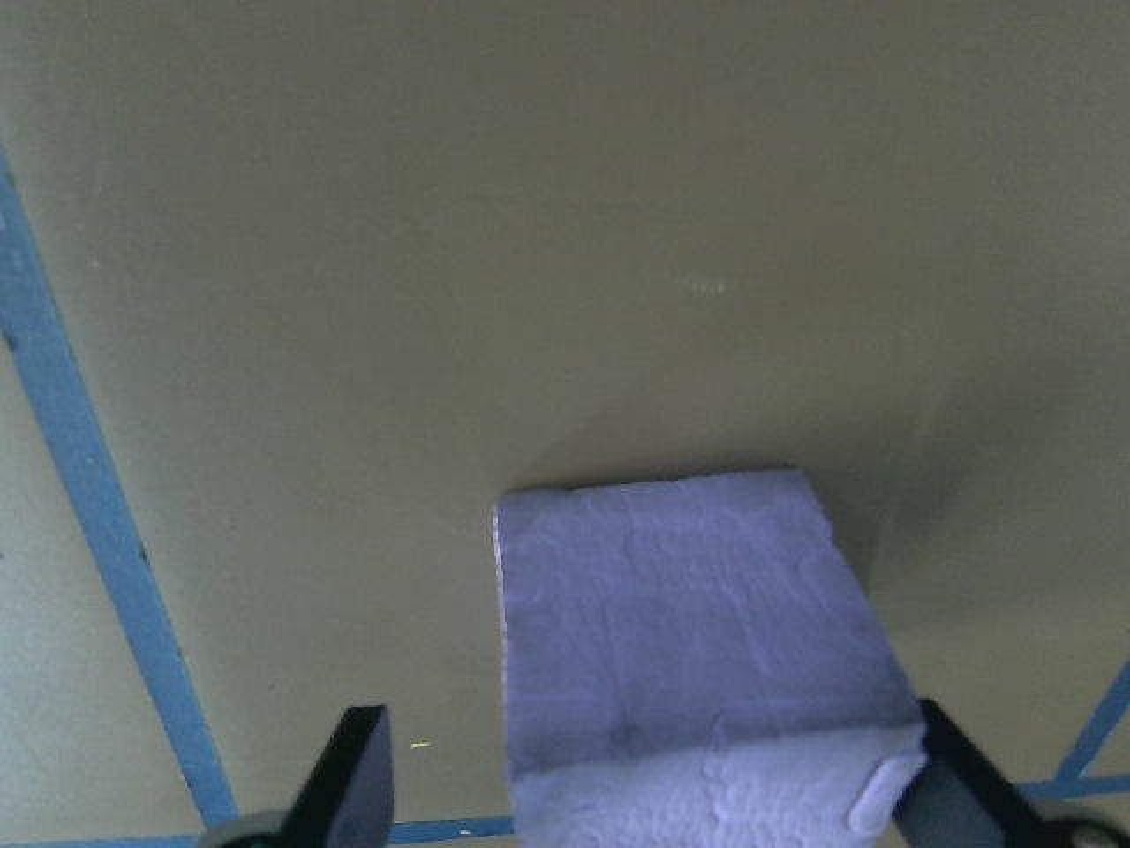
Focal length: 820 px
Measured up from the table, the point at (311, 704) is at 0 cm.
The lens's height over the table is 12 cm.
